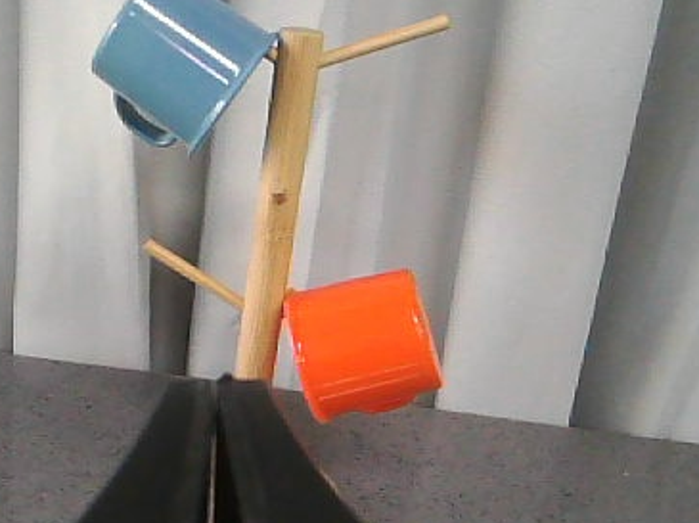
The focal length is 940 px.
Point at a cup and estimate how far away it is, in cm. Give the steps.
Position in the image: (175, 56)
Edge pixels: (115, 21), (228, 100)
Size in pixels = sqrt((228 - 115)^2 + (100 - 21)^2) = 138 px
Real size: about 6.6 cm
Distance from the camera = focal length * real size / size in pixels = 940 * 6.6 / 138 = 45.0 cm
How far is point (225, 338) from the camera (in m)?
0.692
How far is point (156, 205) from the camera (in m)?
0.682
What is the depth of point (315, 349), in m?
0.484
